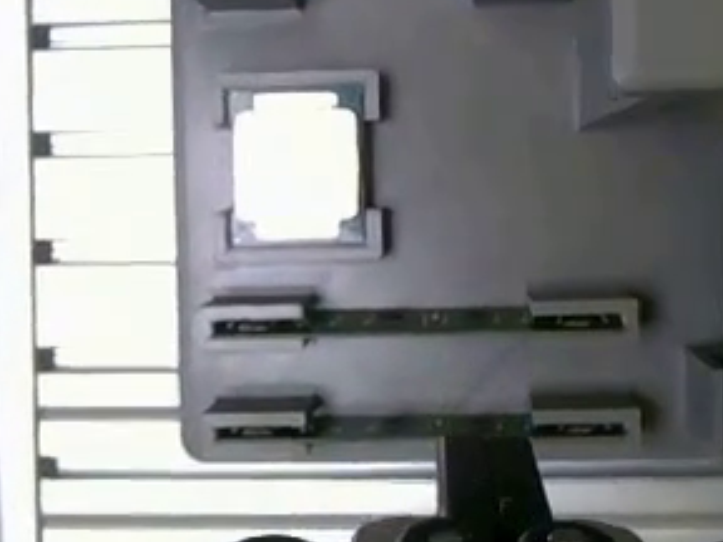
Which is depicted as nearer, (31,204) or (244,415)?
(244,415)

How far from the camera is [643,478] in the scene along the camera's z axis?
356 millimetres

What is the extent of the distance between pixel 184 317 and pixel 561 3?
0.569ft

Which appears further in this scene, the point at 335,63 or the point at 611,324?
the point at 335,63

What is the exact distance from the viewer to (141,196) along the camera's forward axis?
0.364m

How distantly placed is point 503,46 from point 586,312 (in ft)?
0.315

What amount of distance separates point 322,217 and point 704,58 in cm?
16.3

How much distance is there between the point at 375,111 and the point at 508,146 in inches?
1.89

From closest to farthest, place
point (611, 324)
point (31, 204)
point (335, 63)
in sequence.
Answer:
point (611, 324) → point (335, 63) → point (31, 204)

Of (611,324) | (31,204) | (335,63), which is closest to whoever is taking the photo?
(611,324)

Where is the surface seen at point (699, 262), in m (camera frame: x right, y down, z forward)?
(0.116, -0.003, 0.336)

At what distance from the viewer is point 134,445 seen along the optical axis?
0.374 meters

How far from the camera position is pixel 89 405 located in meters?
0.375

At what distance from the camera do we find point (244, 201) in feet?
1.107

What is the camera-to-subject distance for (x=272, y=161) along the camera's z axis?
1.102 feet

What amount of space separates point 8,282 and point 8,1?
104 millimetres

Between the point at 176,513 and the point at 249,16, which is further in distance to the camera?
the point at 176,513

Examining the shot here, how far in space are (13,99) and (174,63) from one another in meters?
0.065

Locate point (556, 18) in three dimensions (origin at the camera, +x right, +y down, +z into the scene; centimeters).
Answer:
(6.8, -8.8, 33.5)

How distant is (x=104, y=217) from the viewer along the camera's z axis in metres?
0.367

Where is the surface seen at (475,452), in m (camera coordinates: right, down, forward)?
(0.017, 0.026, 0.147)

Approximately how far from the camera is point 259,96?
337mm

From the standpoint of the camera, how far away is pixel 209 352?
14.11 inches
